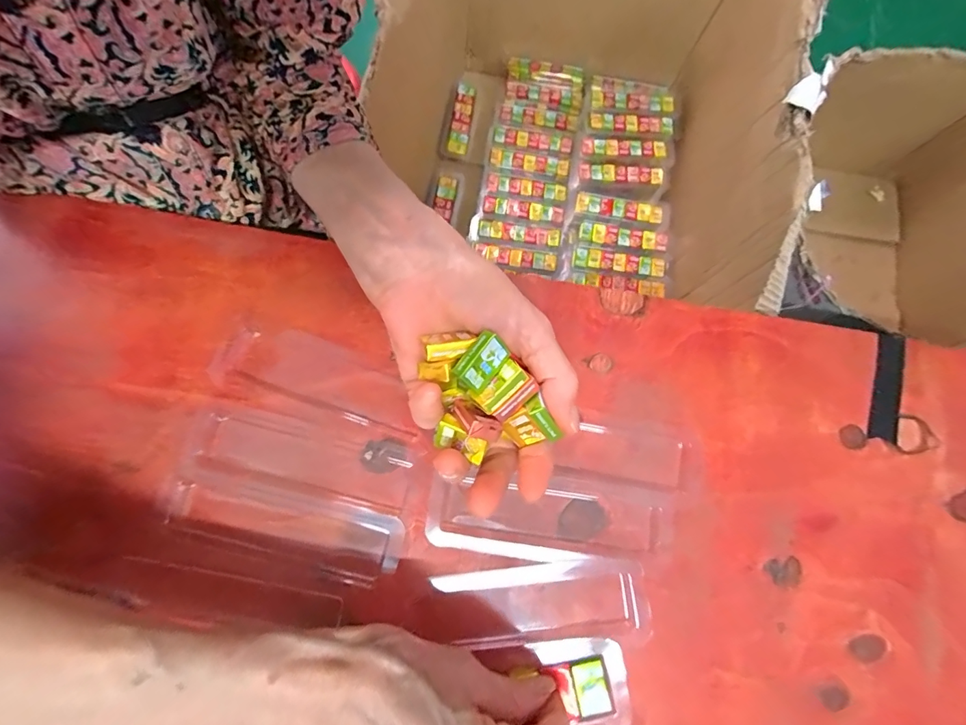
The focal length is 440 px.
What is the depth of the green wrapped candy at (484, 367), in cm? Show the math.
Edges: (500, 339), (460, 388)
Real size ≈ 2.8 cm
Size in the image = sqrt((500 - 460)^2 + (388 - 339)^2) = 63 px
Distance = focal length * real size / size in the image = 440 * 2.8 / 63 = 19.6 cm
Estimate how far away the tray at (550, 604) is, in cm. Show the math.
Edges: (423, 607), (648, 601)
Real size ≈ 12.8 cm
Size in the image = sqrt((648 - 423)^2 + (607 - 601)^2) = 225 px
Distance = focal length * real size / size in the image = 440 * 12.8 / 225 = 25.0 cm
